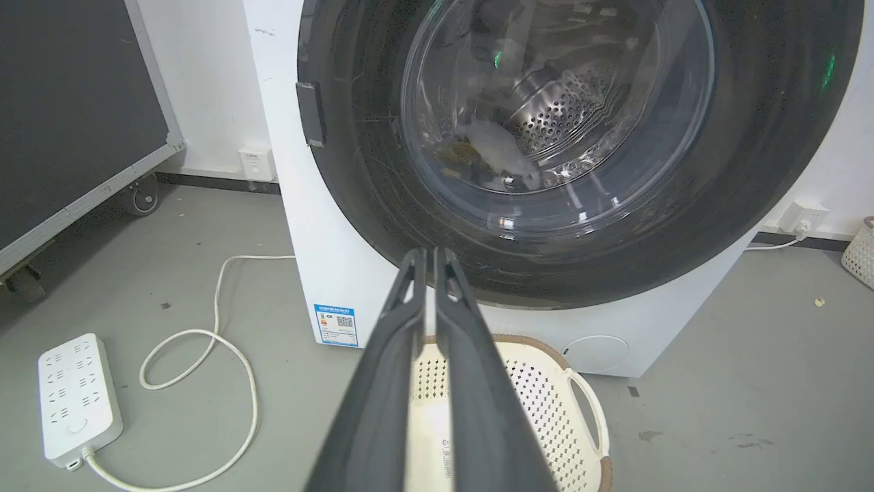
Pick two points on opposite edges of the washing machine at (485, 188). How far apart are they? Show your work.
True size ≈ 55.1 cm
Edge pixels: (281, 188), (788, 188)
Size in pixels = 788 - 281 = 507 px
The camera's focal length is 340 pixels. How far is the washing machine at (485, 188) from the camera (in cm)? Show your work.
Distance = focal length · true size / size in pixels = 340 · 55.1 / 507 = 37.0 cm
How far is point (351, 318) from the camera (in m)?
0.569
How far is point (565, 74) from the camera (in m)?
0.349
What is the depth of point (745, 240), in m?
0.405
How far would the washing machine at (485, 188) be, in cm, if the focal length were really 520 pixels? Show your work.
Distance = focal length · true size / size in pixels = 520 · 55.1 / 507 = 56.5 cm
